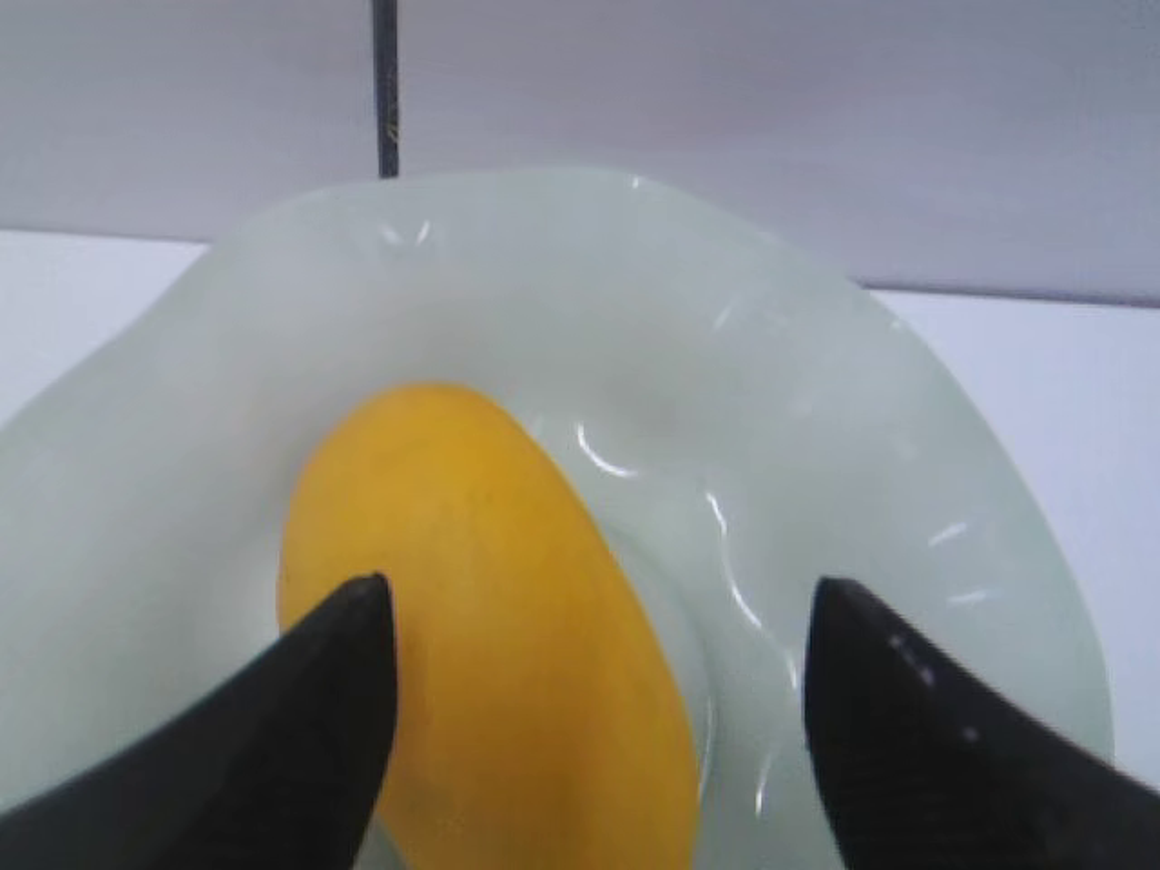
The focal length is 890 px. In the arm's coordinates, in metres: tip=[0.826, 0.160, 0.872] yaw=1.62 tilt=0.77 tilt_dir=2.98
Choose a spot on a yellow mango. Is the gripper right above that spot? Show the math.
Yellow mango: at (546, 756)
Where the gripper would land: (551, 666)
Gap right in the picture ~ 0.000 m
Gap up in the picture ~ -0.015 m
Picture right, in the arm's axes = (cos(yaw), sin(yaw)) = (cos(1.62), sin(1.62)) = (-0.049, 0.999)
Picture up, in the arm's axes = (-sin(yaw), cos(yaw)) = (-0.999, -0.049)
Move = gap right * picture right + gap up * picture up = 0.000 * (-0.049, 0.999) + (-0.015) * (-0.999, -0.049) = (0.015, 0.001) m
Goal = tip + move = (0.826, 0.160) + (0.015, 0.001) = (0.841, 0.161) m
Distance to move = sqrt(0.015**2 + 0.001**2) = 0.015 m
Lined up (within 0.02 m)? 0.015 < 0.02, so yes
